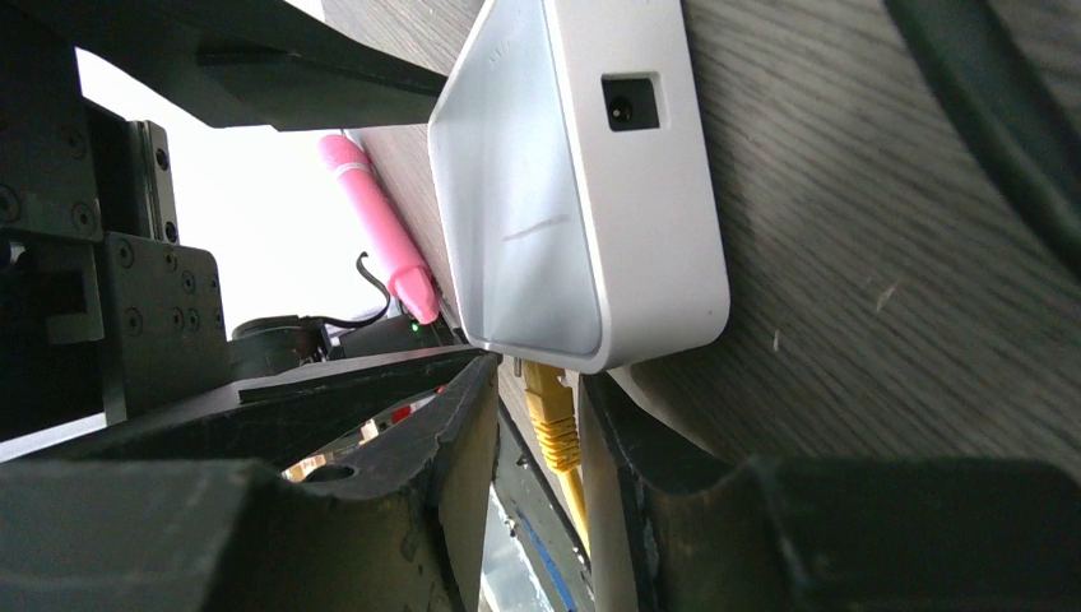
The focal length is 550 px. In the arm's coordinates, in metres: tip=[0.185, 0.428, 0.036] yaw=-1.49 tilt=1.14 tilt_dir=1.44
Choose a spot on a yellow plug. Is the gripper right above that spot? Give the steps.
Yellow plug: at (550, 398)
Spot straight below the gripper: (599, 348)
Error right in the picture: about 0.013 m (measured parallel to the ground, though from here the point appears left of the landing spot)
Error up in the picture: about 0.003 m
Picture right, in the arm's axes = (cos(yaw), sin(yaw)) = (cos(-1.49), sin(-1.49)) = (0.081, -0.997)
Picture up, in the arm's axes = (-sin(yaw), cos(yaw)) = (0.997, 0.081)
Move = error right * picture right + error up * picture up = 0.013 * (0.081, -0.997) + 0.003 * (0.997, 0.081) = (0.004, -0.013) m
New position = tip + move = (0.185, 0.428) + (0.004, -0.013) = (0.189, 0.415) m
Length of the move = sqrt(0.004^2 + (-0.013)^2) = 0.014 m
Lined up (within 0.02 m)? 0.014 < 0.02, so yes
